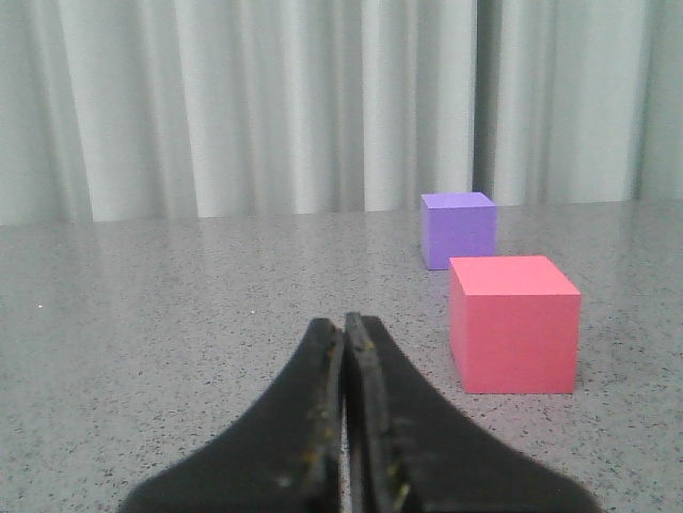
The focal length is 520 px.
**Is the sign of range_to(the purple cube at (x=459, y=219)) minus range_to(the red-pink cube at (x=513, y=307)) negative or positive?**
positive

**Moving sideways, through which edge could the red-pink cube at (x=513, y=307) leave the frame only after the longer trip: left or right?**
left

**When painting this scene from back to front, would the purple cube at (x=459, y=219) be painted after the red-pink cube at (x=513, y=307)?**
no

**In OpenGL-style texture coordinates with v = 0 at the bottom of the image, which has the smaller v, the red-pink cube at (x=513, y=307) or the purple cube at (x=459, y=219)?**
the red-pink cube

